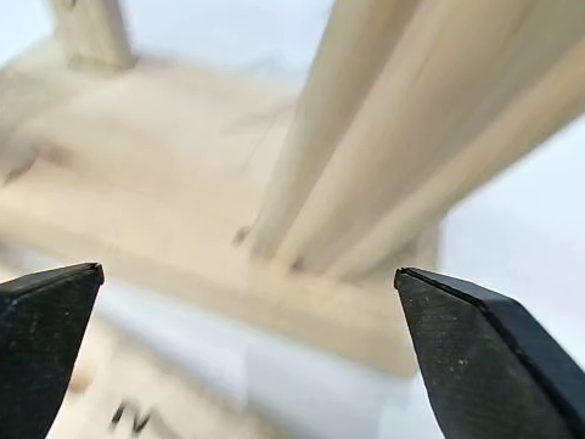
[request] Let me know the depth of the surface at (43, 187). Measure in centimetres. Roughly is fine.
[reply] around 15 centimetres
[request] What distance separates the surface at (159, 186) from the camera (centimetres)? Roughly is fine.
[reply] around 15 centimetres
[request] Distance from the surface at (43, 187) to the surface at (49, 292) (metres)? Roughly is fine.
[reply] around 0.10 metres
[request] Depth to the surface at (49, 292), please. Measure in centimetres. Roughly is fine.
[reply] around 7 centimetres
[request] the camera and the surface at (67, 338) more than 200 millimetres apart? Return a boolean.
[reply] false
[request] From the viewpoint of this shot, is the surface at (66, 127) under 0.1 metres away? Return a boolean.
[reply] false
